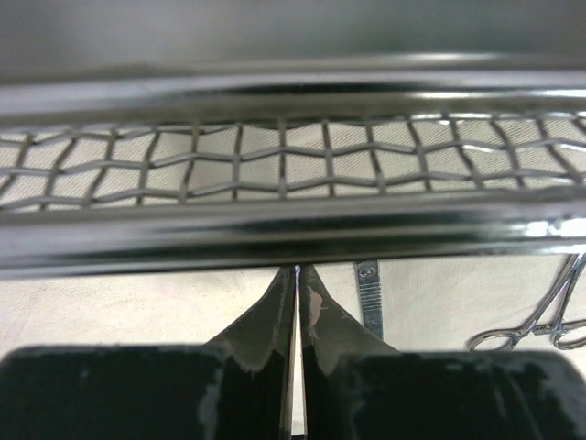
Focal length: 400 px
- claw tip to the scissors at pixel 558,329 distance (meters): 0.141
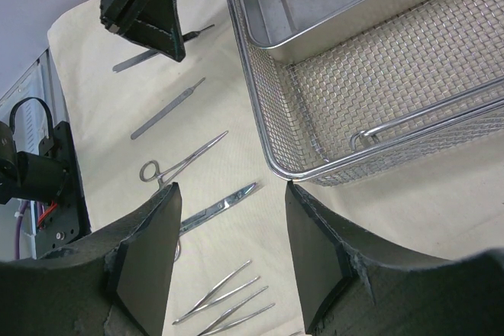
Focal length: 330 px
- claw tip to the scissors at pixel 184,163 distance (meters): 0.223
